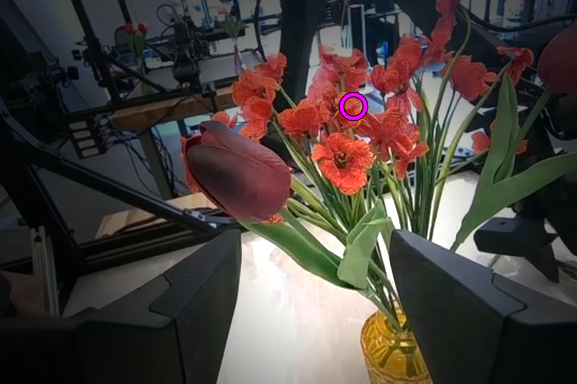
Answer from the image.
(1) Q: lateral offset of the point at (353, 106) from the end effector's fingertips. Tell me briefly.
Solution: Should be 0.9in to the right.
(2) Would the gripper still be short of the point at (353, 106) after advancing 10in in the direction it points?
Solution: no
